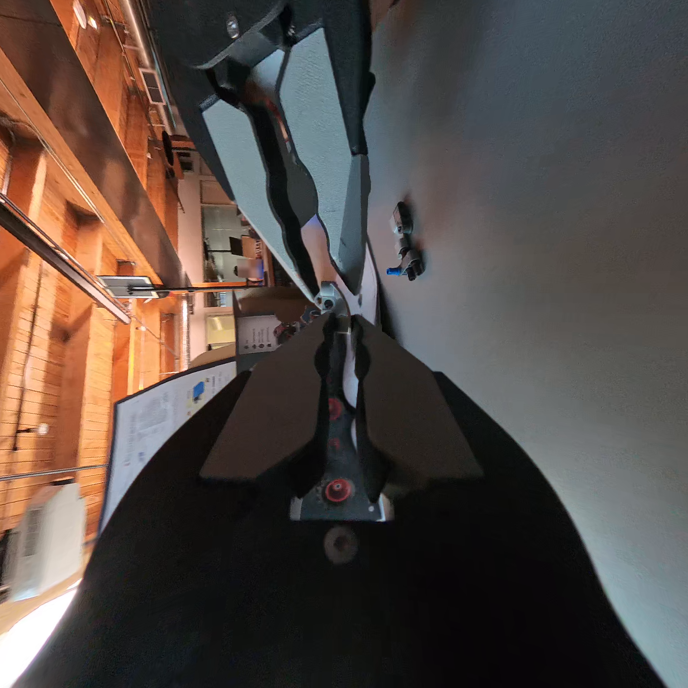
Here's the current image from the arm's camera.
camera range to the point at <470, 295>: 0.15 metres
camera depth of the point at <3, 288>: 2.87 metres
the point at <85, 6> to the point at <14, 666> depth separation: 3.41 metres
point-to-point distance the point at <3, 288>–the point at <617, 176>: 4.48 metres
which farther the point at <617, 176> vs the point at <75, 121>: the point at <75, 121>
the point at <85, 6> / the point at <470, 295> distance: 8.23 metres
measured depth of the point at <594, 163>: 0.09 metres
